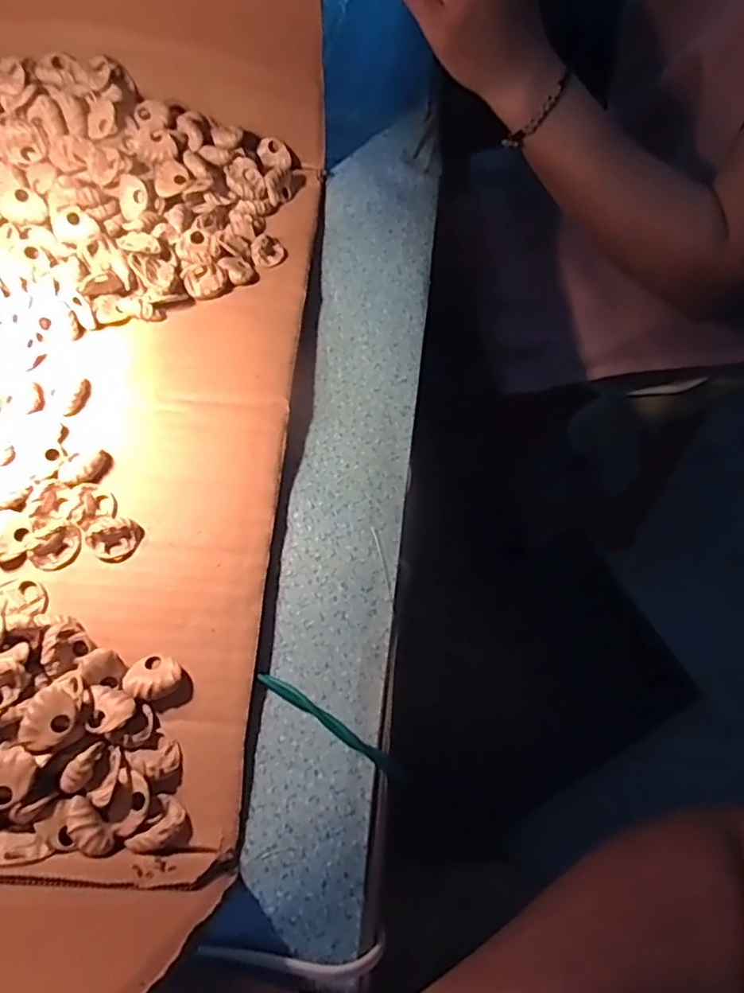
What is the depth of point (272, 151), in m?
0.388
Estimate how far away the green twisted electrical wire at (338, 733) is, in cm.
26.6
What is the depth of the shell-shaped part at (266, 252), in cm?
36.0
